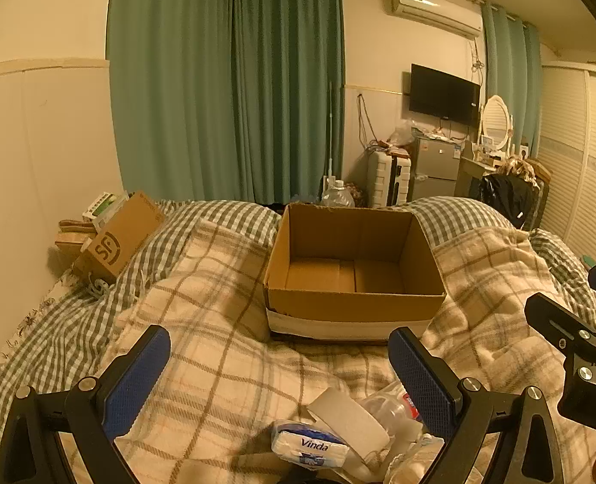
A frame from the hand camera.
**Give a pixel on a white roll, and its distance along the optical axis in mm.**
(349, 417), 175 millimeters

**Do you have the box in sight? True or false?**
true

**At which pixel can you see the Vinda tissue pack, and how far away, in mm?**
(310, 449), 136 millimeters

